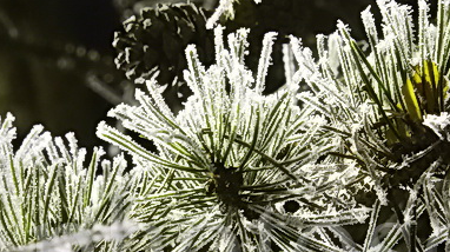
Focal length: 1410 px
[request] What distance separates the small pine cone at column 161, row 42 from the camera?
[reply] 47.3 centimeters.
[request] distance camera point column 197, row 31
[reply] 48.0 centimeters.
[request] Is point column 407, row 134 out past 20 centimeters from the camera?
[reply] Yep.
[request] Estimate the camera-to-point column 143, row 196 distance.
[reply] 44.6 centimeters.
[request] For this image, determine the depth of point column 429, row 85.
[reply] 43.4 centimeters.
